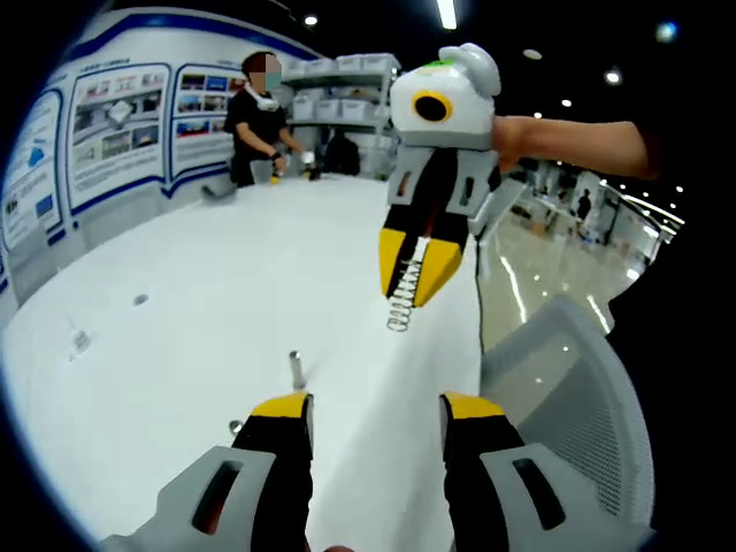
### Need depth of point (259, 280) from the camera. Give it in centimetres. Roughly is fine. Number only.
44

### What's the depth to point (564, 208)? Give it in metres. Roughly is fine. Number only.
4.23

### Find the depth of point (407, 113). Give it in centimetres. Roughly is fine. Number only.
14

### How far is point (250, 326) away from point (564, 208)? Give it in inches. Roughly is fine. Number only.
250

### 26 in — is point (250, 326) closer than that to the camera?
yes

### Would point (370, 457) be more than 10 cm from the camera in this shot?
yes

